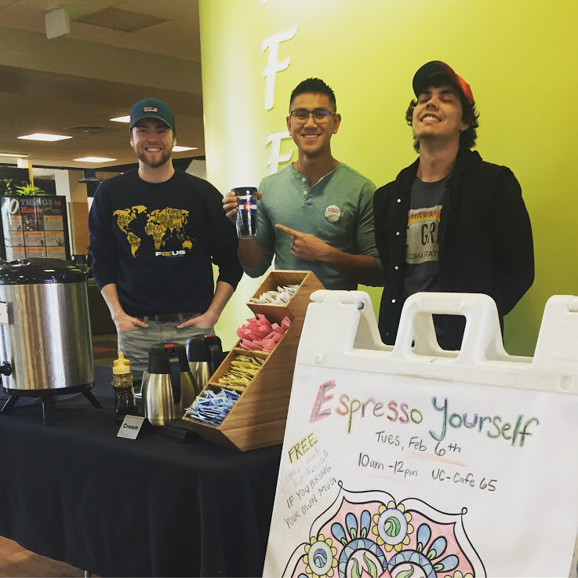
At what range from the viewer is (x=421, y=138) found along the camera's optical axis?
81.5 inches

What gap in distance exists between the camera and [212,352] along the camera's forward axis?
5.59 ft

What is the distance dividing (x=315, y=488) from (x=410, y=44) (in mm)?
2424

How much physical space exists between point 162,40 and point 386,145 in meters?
3.97

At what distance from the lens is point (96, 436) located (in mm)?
1575

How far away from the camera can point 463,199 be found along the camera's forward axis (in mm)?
2002

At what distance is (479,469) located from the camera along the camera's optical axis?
1.01 meters

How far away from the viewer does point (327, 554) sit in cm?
113

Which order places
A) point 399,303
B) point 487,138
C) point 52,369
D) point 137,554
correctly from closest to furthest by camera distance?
point 137,554 → point 52,369 → point 399,303 → point 487,138

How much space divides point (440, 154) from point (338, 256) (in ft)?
1.46

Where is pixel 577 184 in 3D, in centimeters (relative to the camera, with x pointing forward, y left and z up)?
(254, -108, 39)

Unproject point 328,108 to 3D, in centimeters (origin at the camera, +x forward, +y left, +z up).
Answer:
(224, -13, 60)

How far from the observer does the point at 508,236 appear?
2012 millimetres

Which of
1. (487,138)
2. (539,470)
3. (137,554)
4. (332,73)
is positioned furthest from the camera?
(332,73)

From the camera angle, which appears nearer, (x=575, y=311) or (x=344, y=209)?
(x=575, y=311)

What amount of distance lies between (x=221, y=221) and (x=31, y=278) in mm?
787

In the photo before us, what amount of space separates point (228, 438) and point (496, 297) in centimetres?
108

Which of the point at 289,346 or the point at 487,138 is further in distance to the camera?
the point at 487,138

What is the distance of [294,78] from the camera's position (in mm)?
3621

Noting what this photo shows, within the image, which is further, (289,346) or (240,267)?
(240,267)

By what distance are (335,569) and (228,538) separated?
11.8 inches

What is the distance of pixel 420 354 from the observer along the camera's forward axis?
1.25 m

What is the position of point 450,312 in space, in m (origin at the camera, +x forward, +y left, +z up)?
(1.12, -0.27, -0.04)
